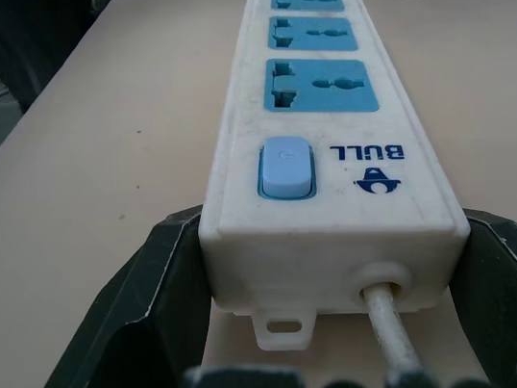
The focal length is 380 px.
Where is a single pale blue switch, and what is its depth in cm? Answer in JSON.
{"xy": [286, 168], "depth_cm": 8.2}
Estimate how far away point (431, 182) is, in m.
0.09
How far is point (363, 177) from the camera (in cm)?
8.5
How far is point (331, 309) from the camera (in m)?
0.09
